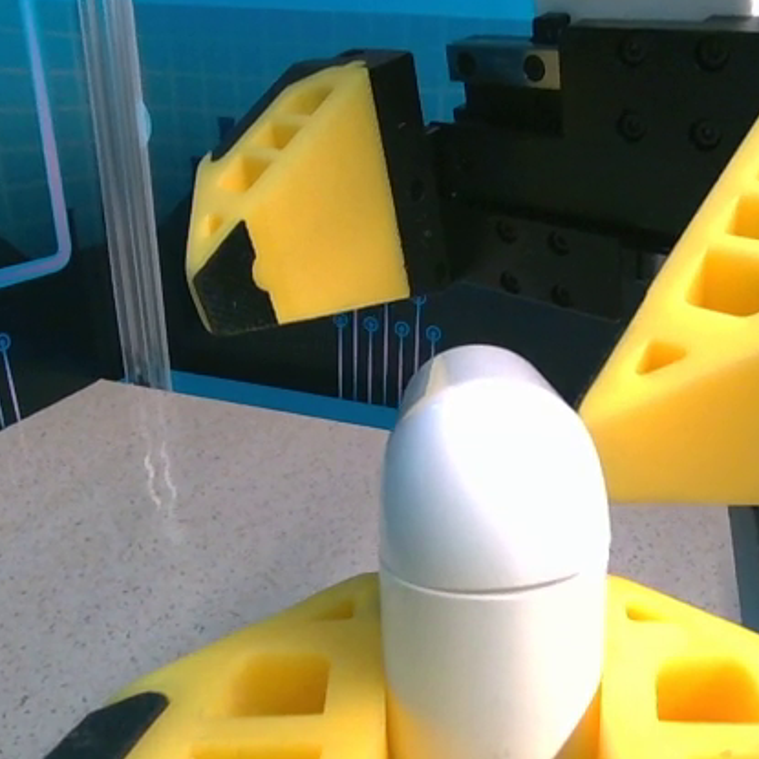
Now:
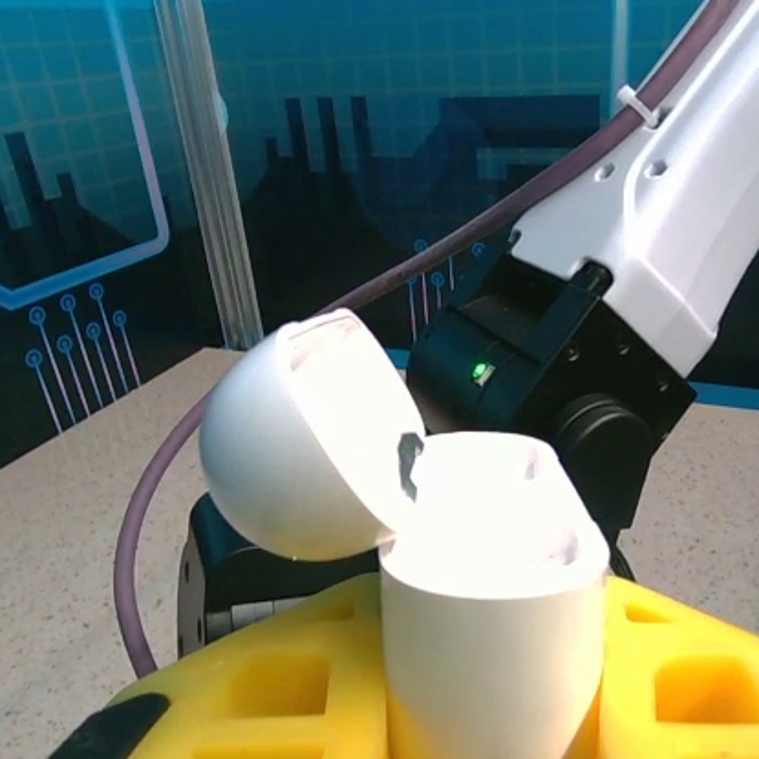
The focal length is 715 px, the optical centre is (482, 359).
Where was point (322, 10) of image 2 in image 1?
[269, 27]
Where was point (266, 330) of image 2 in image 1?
[174, 364]
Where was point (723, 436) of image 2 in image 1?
[667, 511]
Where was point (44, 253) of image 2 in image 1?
out of view
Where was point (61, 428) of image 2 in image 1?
out of view
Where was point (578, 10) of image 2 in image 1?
hidden
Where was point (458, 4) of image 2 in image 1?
[417, 39]
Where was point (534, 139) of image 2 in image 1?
hidden
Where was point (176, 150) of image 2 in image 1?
[88, 160]
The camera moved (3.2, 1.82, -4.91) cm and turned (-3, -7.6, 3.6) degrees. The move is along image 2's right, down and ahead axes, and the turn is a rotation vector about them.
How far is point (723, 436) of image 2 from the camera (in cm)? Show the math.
In image 1: (667, 511)
Lens distortion: small
Without the rotation = (667, 511) rotated by (3, 7.6, -3.6) degrees = (779, 463)
Parallax in x = 779 − 723 = 56 px
Pixels from centre = 779 − 482 = 297 px
Depth = (focal length × move right − pixels from centre × move ahead) / parallax = (715 × 3.2 − 297 × (-4.91)) / 56 = (2288 − (-1458.27)) / 56 = 3746.27 / 56 = 66.9 cm
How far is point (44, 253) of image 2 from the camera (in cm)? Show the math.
In image 1: out of view, so can't triangulate
Depth ≈ 70.7 cm
